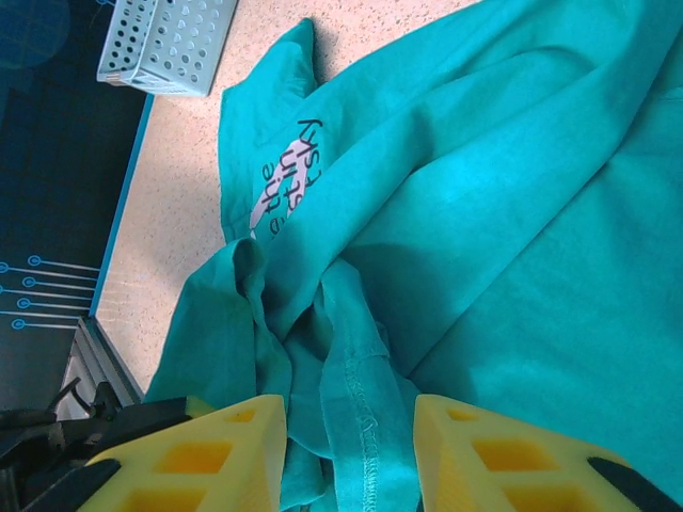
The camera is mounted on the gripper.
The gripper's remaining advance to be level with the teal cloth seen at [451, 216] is 14 centimetres.
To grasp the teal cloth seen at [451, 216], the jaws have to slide right.
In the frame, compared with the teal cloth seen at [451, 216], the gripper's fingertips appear lower.
